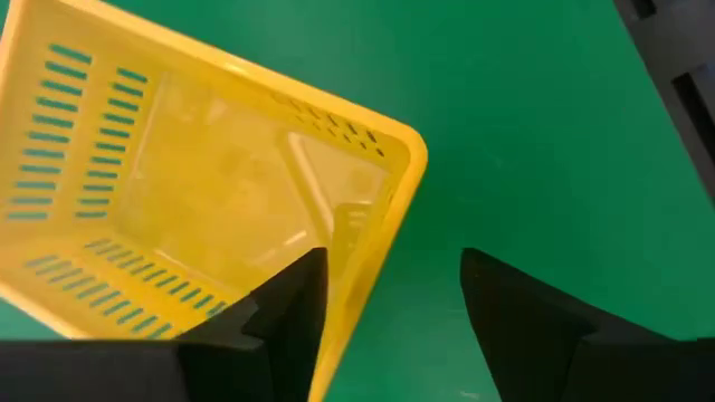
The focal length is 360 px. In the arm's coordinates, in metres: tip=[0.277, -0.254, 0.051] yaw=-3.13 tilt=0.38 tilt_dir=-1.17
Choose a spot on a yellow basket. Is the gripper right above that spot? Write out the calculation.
Yellow basket: pixel (201, 191)
Spot straight below the gripper: (402, 246)
Offset right in the image ~ -0.097 m
Offset up in the image ~ 0.026 m
Image right, in the arm's axes = (cos(yaw), sin(yaw)) = (cos(-3.13), sin(-3.13)) = (-1.000, -0.012)
Image up, in the arm's axes = (-sin(yaw), cos(yaw)) = (0.012, -1.000)
Move = offset right * image right + offset up * image up = -0.097 * (-1.000, -0.012) + 0.026 * (0.012, -1.000) = (0.097, -0.025) m
New position = tip + move = (0.277, -0.254) + (0.097, -0.025) = (0.374, -0.279) m
Length of the move = sqrt(0.097**2 + (-0.025)**2) = 0.100 m
Lined up (within 0.02 m)? 0.100 >= 0.02, so no
